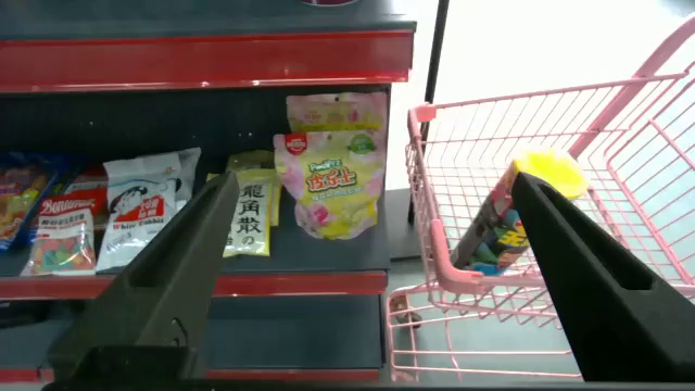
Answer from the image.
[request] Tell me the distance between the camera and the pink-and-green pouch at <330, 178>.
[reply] Somewhere near 56.2cm.
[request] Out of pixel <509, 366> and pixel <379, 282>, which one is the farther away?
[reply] The farther one is pixel <509, 366>.
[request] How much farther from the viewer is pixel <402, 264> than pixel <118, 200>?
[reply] Pixel <402, 264> is 53.0cm farther back.
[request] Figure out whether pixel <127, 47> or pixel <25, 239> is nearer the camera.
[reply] The closer one is pixel <127, 47>.
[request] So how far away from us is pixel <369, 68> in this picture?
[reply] It's roughly 29.5cm from the lens.
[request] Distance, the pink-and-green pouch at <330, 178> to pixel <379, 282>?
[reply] approx 19.3cm
